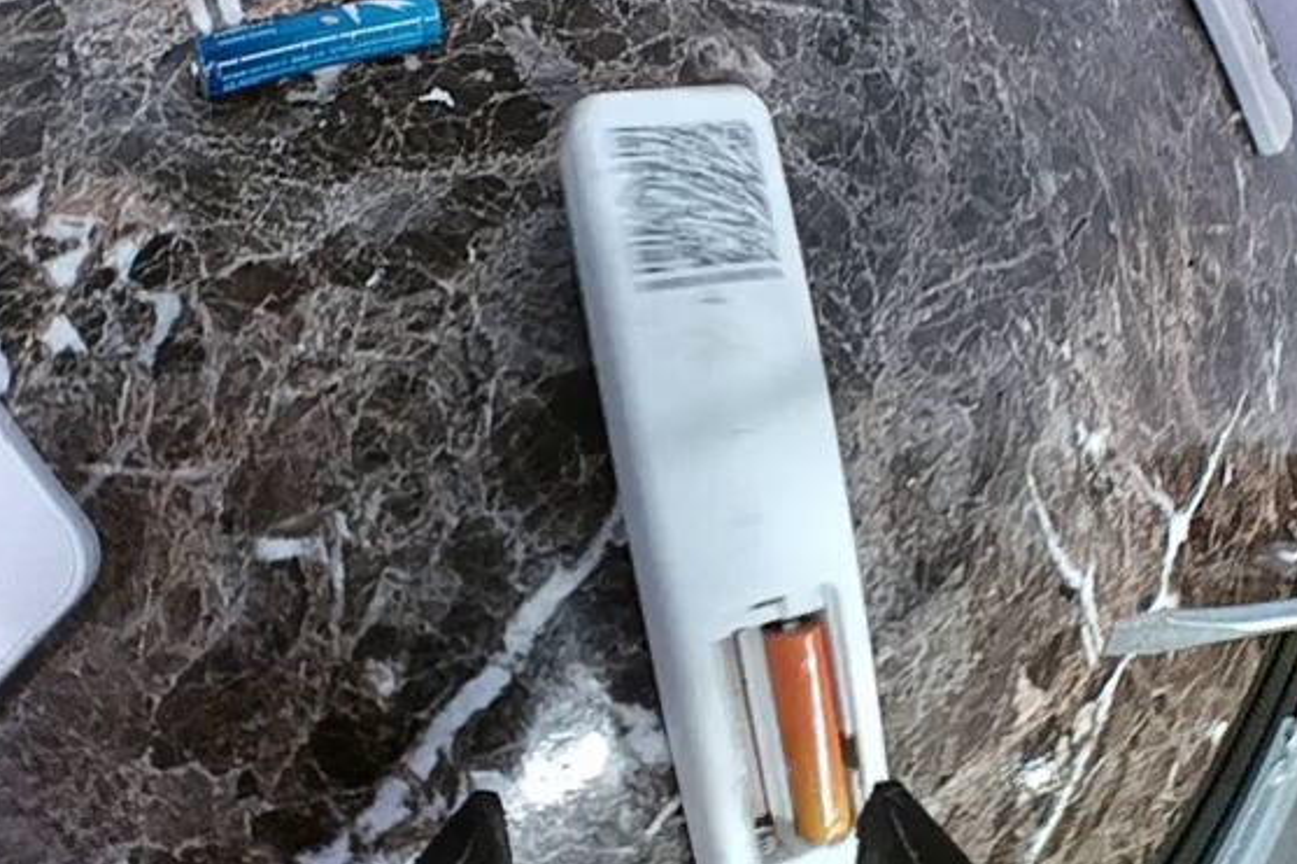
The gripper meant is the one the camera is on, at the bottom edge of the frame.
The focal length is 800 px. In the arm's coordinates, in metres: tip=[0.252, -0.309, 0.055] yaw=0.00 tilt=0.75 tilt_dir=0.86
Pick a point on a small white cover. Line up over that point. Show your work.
Small white cover: pixel (19, 543)
Going straight down, the gripper lands at: (557, 740)
Offset right in the picture ≈ -0.084 m
Offset up in the picture ≈ 0.035 m
Picture right, in the arm's axes = (cos(yaw), sin(yaw)) = (cos(0.00), sin(0.00)) = (1.000, 0.000)
Picture up, in the arm's axes = (-sin(yaw), cos(yaw)) = (0.000, 1.000)
Move = offset right × picture right + offset up × picture up = -0.084 × (1.000, 0.000) + 0.035 × (0.000, 1.000) = (-0.084, 0.035) m
Target = tip + move = (0.252, -0.309) + (-0.084, 0.035) = (0.168, -0.274) m
Distance to move = √((-0.084)² + 0.035²) = 0.091 m
Lined up before moving (within 0.02 m)? 0.091 ≥ 0.02, so no
